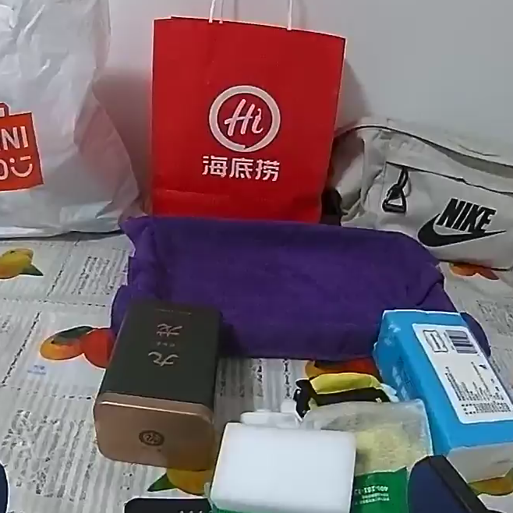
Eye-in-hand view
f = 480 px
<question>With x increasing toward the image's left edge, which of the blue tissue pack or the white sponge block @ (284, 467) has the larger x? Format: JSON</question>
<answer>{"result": "the white sponge block"}</answer>
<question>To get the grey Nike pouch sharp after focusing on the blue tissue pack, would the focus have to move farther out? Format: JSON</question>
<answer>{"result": "yes"}</answer>
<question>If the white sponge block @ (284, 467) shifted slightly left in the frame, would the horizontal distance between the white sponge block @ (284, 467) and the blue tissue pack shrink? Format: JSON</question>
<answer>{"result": "no"}</answer>
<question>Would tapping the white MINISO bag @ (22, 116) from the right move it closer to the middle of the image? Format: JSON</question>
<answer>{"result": "no"}</answer>
